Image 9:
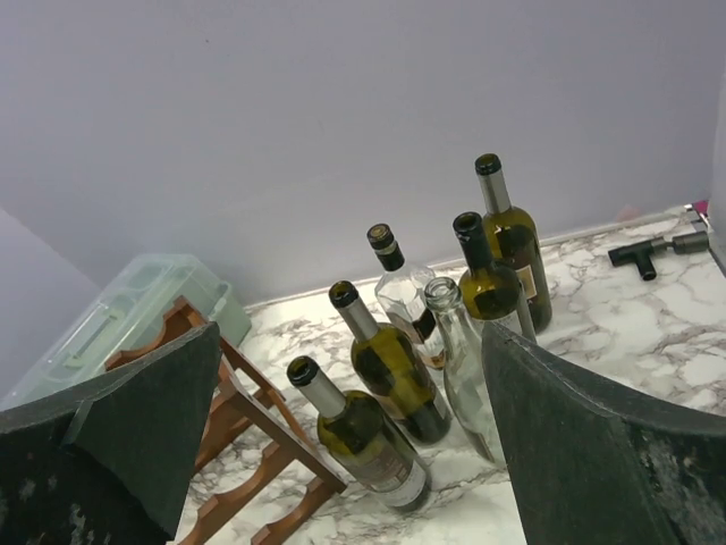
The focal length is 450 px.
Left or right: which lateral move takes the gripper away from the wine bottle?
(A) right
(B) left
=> B
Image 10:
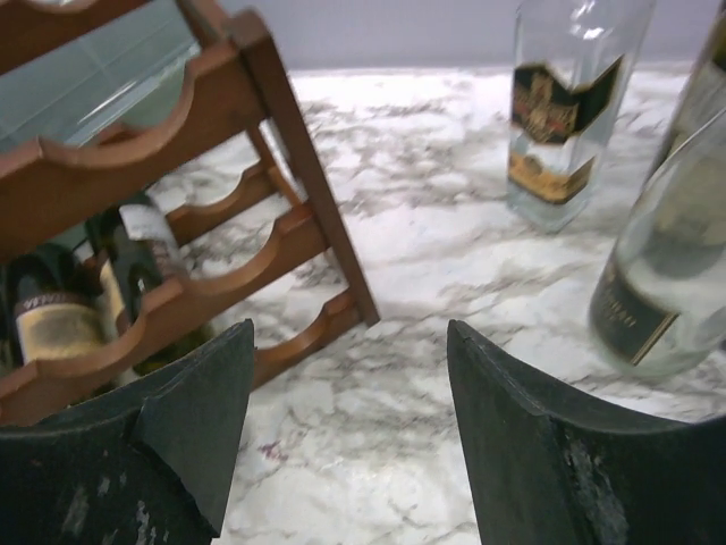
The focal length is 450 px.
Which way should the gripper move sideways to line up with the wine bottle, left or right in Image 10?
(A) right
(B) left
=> B
